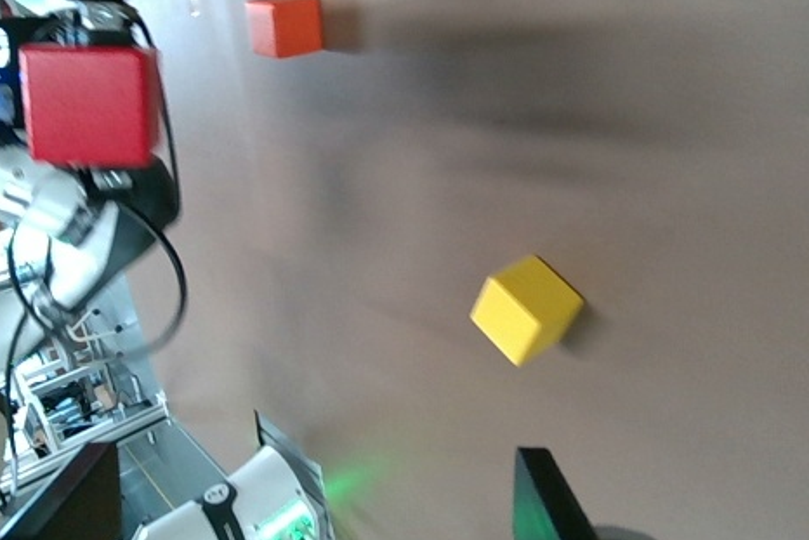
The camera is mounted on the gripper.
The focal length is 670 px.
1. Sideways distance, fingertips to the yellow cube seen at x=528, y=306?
right: 12.0 cm
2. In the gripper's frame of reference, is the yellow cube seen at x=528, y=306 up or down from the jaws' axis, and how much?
down: 3.2 cm
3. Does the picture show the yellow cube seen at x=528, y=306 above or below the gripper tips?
above
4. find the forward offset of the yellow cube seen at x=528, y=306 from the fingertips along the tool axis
28.3 cm
